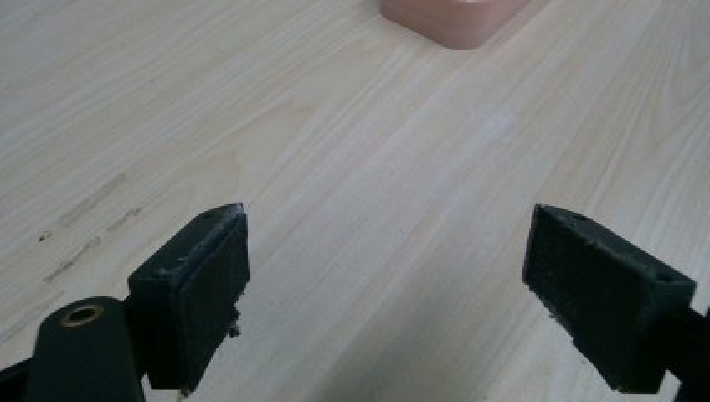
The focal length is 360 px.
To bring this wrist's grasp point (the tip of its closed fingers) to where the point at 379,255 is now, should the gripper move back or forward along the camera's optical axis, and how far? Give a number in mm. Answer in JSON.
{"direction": "forward", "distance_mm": 63}

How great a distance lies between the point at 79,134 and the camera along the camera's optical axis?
224 mm

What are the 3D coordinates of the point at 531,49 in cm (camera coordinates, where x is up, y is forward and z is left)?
(10.4, 24.7, -12.1)

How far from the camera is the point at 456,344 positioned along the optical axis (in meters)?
0.156

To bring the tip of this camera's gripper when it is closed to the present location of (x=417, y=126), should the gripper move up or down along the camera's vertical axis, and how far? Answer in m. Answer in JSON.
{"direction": "up", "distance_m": 0.052}

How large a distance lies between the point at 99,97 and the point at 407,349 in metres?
0.247

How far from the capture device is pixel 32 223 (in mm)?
193

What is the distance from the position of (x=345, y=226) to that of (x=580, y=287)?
0.119 meters

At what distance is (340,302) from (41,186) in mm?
185

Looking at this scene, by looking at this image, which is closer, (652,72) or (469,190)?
(469,190)

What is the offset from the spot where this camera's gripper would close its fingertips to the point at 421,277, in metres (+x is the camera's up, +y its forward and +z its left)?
(-0.028, 0.057, -0.021)

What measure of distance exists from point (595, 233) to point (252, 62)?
235mm

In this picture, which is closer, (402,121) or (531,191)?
(531,191)

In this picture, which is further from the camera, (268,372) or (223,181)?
(223,181)

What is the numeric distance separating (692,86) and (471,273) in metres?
0.194

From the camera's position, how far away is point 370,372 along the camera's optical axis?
0.152 m

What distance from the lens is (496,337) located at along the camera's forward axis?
15.6 centimetres

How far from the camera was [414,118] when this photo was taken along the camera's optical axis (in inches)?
8.65

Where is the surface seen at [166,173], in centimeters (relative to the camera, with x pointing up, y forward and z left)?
(1.6, 20.7, 10.8)

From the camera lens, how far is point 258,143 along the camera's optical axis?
0.215m

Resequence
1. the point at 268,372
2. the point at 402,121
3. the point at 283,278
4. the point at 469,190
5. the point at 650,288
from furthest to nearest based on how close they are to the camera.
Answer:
the point at 402,121
the point at 469,190
the point at 283,278
the point at 268,372
the point at 650,288

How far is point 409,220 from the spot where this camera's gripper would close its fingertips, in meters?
0.075

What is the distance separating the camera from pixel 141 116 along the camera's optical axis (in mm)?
229

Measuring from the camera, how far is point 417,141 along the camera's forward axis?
0.210m

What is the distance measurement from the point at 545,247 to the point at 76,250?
213mm

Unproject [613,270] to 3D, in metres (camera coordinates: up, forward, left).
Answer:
(-0.014, 0.071, -0.051)

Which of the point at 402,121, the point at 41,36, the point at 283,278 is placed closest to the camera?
the point at 283,278
